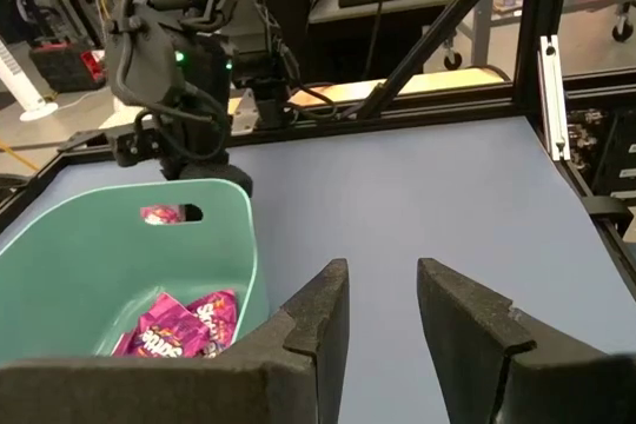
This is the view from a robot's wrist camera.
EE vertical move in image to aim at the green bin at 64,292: Down.
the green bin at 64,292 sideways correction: 25.1 centimeters to the left.
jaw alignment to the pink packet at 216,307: 12.9 centimeters to the left; 14.3 centimeters down.
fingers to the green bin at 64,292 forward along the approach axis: 18.3 centimeters.
